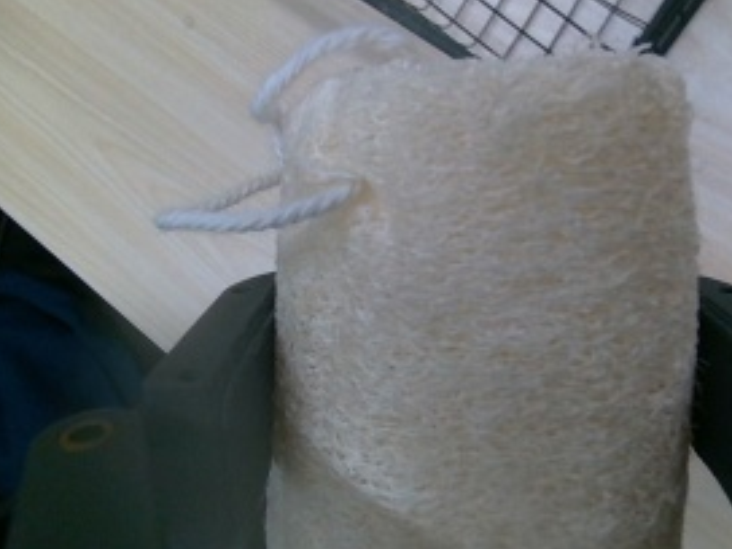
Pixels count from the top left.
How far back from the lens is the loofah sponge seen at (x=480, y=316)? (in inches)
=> roughly 2.7 inches
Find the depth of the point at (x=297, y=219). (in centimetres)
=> roughly 7.4 centimetres
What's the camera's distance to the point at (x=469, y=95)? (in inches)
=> roughly 2.5 inches
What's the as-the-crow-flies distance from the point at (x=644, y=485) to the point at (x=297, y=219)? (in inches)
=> roughly 2.2 inches
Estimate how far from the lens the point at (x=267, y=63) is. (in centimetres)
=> roughly 26.5 centimetres
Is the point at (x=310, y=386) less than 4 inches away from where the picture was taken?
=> yes
